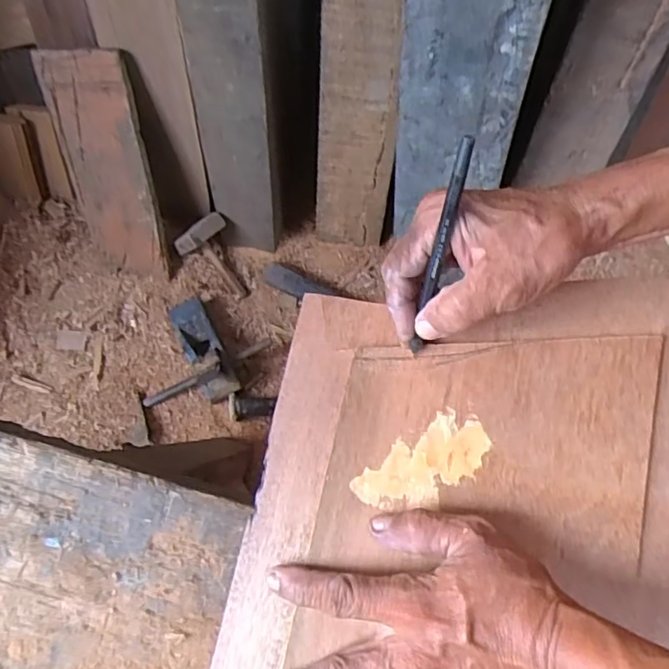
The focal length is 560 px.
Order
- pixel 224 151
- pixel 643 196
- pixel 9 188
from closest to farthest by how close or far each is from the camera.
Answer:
pixel 643 196
pixel 224 151
pixel 9 188

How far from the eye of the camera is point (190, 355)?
0.965 metres

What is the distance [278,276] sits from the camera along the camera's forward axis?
988 mm

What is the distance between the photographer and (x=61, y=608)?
1.196 feet

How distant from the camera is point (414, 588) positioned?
0.312 metres

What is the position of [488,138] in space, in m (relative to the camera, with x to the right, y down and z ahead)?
(0.192, -0.244, 0.702)

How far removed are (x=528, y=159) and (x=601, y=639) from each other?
2.389ft

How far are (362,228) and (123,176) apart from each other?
39.9 centimetres

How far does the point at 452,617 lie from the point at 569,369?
6.70 inches

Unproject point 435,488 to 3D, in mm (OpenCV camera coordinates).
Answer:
(63, 96, 353)

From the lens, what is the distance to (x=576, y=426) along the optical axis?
0.360 m

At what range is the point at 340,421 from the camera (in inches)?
14.35

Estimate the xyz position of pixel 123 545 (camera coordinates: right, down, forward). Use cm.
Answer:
(-13.9, 13.9, 37.1)

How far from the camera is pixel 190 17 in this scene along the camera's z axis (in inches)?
26.33

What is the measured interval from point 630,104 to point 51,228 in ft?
3.145

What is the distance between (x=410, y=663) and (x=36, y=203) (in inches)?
39.93

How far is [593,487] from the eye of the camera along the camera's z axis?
1.149 feet

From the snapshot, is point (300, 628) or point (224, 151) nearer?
point (300, 628)

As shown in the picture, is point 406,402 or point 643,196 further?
point 406,402

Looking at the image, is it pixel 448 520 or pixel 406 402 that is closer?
pixel 448 520

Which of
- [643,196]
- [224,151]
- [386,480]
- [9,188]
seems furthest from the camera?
[9,188]

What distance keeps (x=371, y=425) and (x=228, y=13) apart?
54.7 centimetres

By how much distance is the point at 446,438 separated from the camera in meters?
0.359
